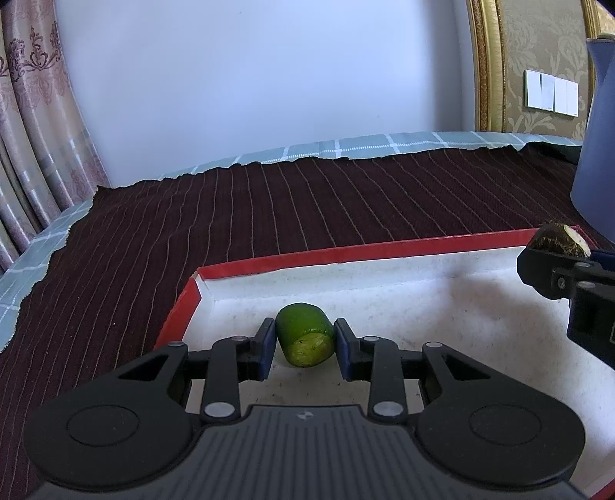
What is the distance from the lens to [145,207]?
403mm

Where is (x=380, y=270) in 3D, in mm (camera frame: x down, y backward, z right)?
(10, -194, 52)

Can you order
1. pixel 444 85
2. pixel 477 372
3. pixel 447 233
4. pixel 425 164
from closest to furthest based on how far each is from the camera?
pixel 477 372 → pixel 447 233 → pixel 425 164 → pixel 444 85

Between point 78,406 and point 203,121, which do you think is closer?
point 78,406

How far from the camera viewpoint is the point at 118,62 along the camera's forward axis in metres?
0.604

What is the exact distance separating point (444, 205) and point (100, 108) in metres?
1.061

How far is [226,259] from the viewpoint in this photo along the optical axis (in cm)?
26.3

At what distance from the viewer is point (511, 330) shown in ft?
0.485

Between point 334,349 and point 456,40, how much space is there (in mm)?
735

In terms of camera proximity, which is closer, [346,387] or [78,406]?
[78,406]

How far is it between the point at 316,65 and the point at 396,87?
20.4 cm

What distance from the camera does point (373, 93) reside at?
616mm

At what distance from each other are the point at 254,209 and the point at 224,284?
0.467ft

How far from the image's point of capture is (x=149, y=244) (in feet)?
1.031

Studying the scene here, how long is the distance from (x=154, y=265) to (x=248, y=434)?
27.2 centimetres

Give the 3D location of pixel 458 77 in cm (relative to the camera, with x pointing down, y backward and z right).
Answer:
(-43.7, -53.3, 37.8)

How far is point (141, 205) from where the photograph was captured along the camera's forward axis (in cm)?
41.3

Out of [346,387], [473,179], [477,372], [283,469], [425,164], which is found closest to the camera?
[283,469]

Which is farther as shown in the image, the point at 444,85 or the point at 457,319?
the point at 444,85

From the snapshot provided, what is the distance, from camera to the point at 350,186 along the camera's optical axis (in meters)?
0.326

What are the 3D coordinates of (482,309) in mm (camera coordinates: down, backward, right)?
(36, -166, 121)

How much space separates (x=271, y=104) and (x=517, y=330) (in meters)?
0.729

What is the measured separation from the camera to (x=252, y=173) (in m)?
0.411
